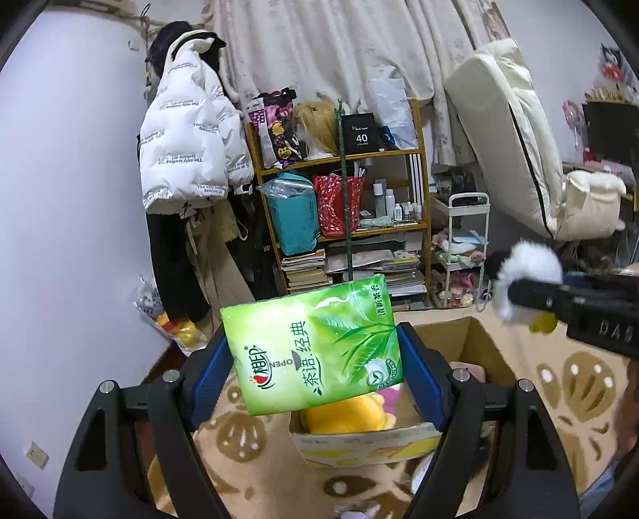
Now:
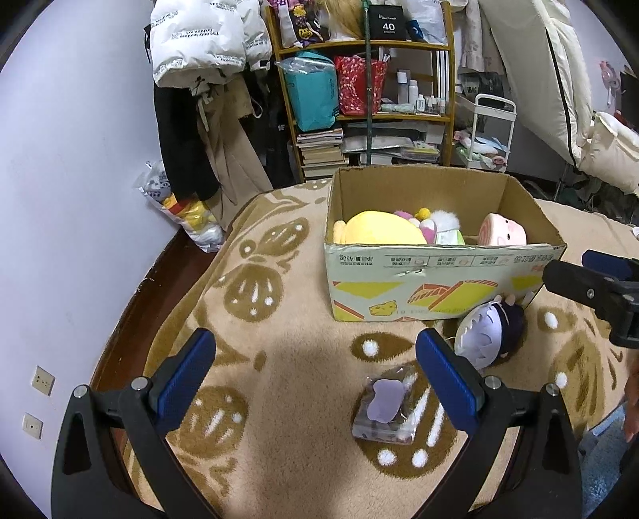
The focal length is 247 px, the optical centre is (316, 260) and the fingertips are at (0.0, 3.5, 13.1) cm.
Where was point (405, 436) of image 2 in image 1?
out of view
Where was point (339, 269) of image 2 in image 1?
[302, 445]
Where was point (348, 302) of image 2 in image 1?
[316, 459]
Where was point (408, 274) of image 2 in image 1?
[361, 445]
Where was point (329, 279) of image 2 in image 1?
[297, 447]
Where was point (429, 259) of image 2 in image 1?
[376, 438]
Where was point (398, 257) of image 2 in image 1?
[349, 439]
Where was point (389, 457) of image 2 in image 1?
out of view
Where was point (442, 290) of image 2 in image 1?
[396, 448]
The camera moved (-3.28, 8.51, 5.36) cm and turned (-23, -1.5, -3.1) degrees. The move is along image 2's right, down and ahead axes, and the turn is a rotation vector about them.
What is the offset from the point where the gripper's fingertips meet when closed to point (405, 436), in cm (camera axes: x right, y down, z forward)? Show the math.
Same point in image 1: out of view, so can't triangulate
Depth by eye ≈ 16.6 cm
Right of the camera ≈ 7.9 cm
Down from the camera ≈ 15.5 cm
From the fingertips = (right, down, depth) - fingertips = (7.9, 15.5, 16.6) - (0.0, 3.5, 13.1) = (7.9, 12.0, 3.5) cm
Between the fingers? no
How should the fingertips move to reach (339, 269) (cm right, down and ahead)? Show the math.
Same point in image 1: (302, 445)
Lens distortion: too large to triangulate
Depth by eye ≈ 19.6 cm
Right of the camera = (x - centre x) · depth / focal length = (339 - 316) · 19.6 / 247 = 1.8 cm
Down from the camera = (y - centre y) · depth / focal length = (269 - 260) · 19.6 / 247 = 0.7 cm
From the fingertips = (right, down, depth) - fingertips = (1.8, 0.7, 19.6) - (0.0, 3.5, 13.1) = (1.8, -2.8, 6.5) cm
Between the fingers? no
